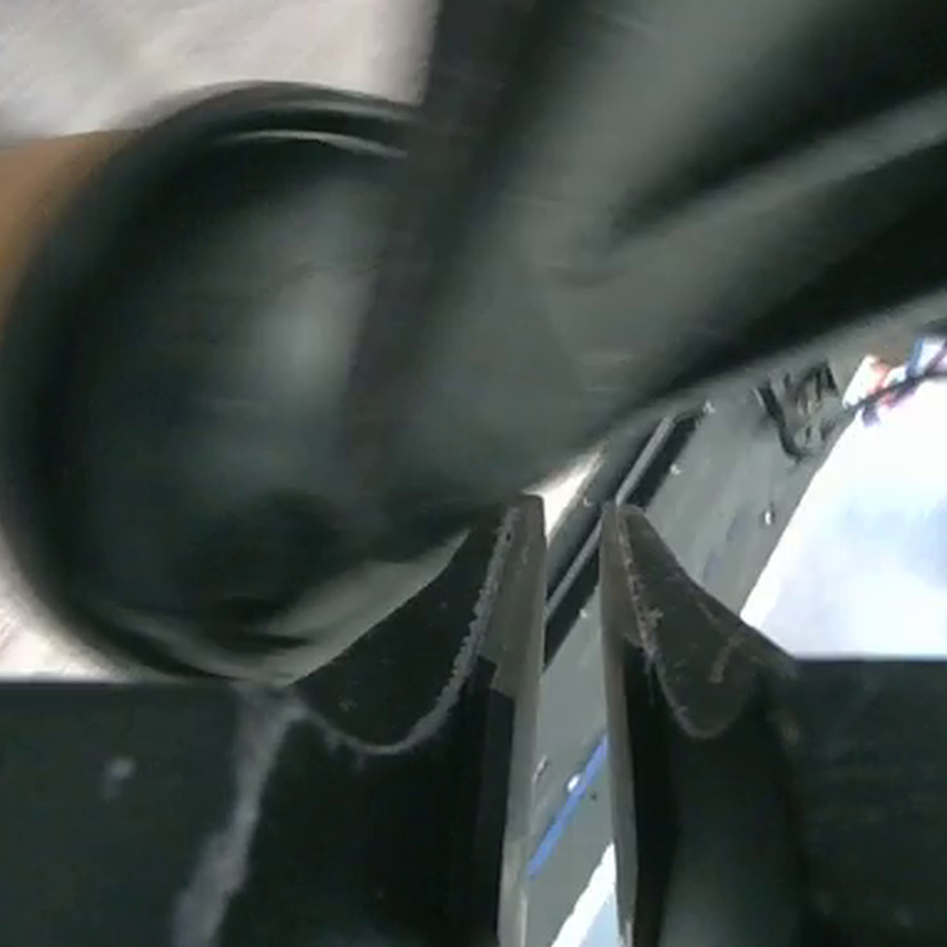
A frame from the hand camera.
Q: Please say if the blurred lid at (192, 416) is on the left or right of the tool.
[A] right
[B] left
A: B
